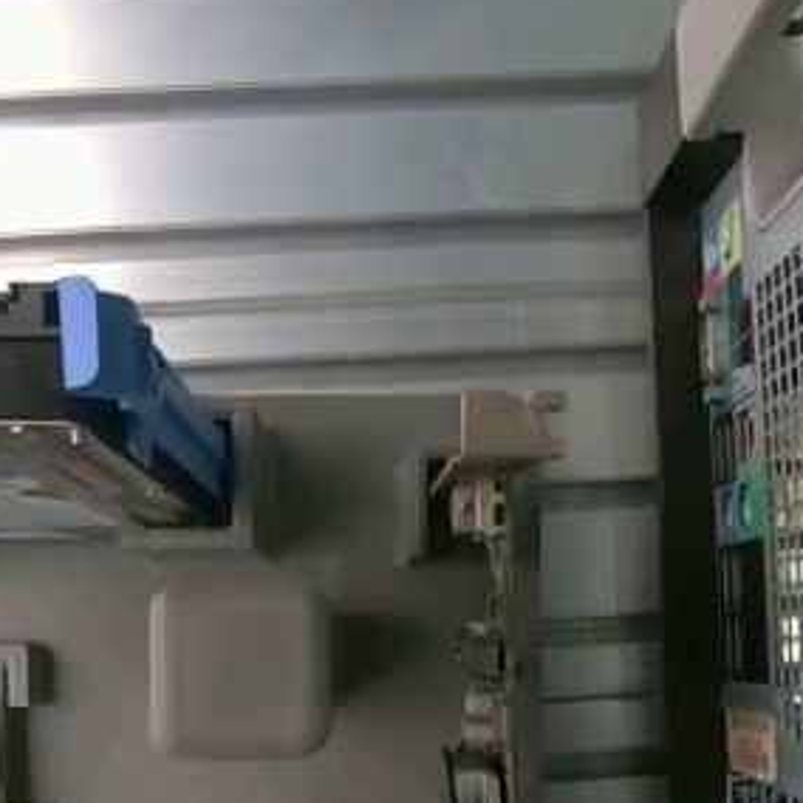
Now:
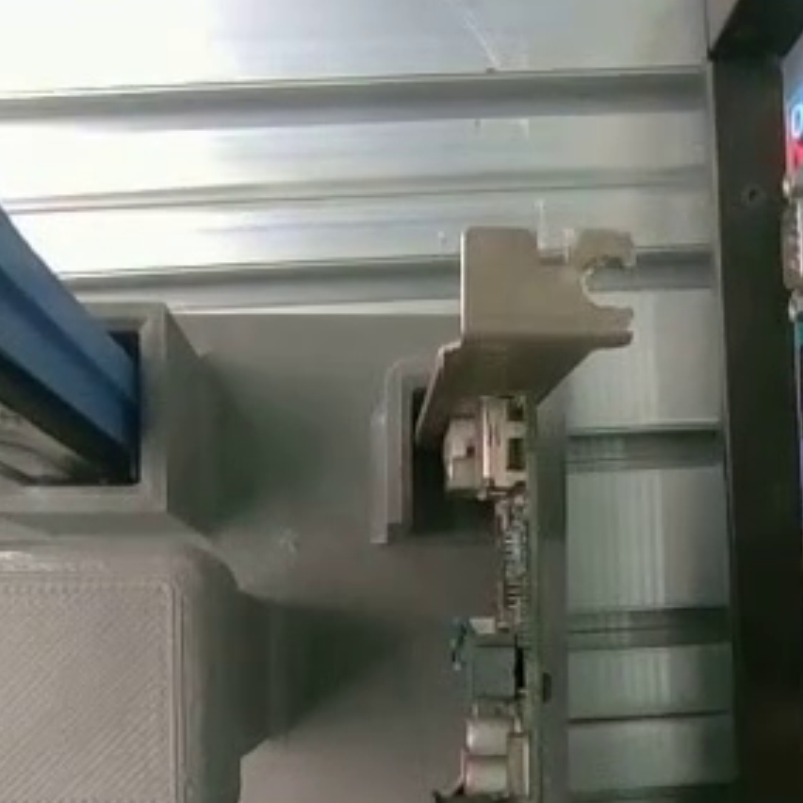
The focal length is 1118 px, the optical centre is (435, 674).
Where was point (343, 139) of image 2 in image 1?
[373, 260]
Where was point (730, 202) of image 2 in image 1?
[661, 314]
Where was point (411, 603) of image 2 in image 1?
[424, 611]
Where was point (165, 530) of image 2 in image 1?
[247, 559]
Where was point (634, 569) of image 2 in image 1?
[593, 585]
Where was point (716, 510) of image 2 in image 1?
[653, 541]
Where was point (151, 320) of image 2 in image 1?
[240, 412]
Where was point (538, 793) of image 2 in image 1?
[514, 742]
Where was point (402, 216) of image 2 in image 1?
[418, 318]
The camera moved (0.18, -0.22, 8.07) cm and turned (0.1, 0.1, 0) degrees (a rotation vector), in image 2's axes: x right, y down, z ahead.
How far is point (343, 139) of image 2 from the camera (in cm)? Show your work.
Match in image 1: (373, 260)
Lens distortion: small
With the camera's turn undone = (373, 260) rotated by (-0.1, -0.1, 0) degrees = (371, 262)
Disparity in y = 262 - 139 = 123 px
Pixels from centre = 262 - 674 = -412 px
Depth = (focal length * move down - pixels from centre * move ahead) / disparity = (1118 * (-0.22) - (-412) * 8.07) / 123 = (-245.96 - (-3324.84)) / 123 = 3078.88 / 123 = 25.0 cm
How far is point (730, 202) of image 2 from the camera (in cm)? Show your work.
Match in image 1: (661, 314)
Lens distortion: small
With the camera's turn undone = (661, 314) rotated by (-0.1, -0.1, 0) degrees = (659, 316)
Disparity in y = 316 - 202 = 114 px
Pixels from centre = 316 - 674 = -358 px
Depth = (focal length * move down - pixels from centre * move ahead) / disparity = (1118 * (-0.22) - (-358) * 8.07) / 114 = (-245.96 - (-2889.06)) / 114 = 2643.1 / 114 = 23.2 cm
